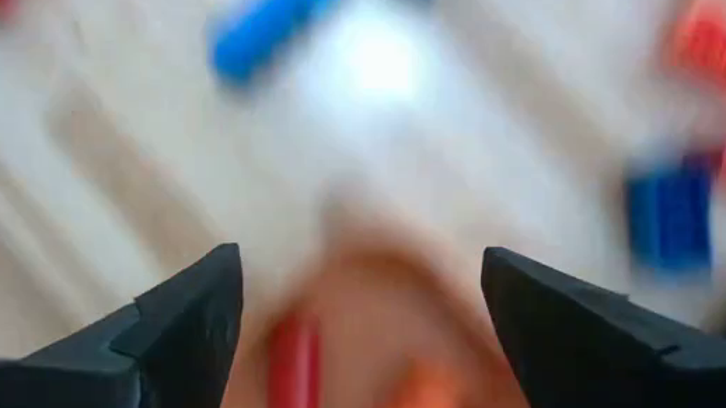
- After a top-bottom mirror of this image, would the blue block located at [669, 192] sit in the right or left half?
- right
- Shifting the gripper to the camera's left: is that moving closer to the blue block located at [669, 192]?
- no
